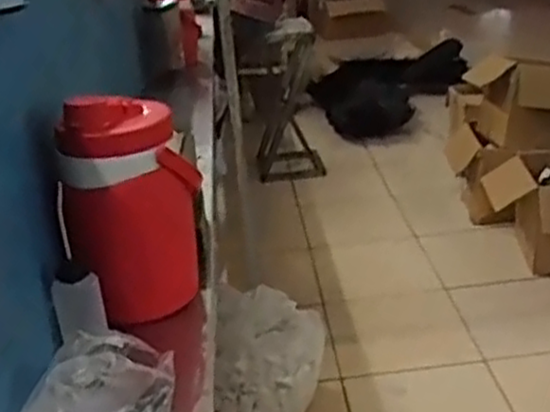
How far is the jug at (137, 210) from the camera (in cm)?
83.7
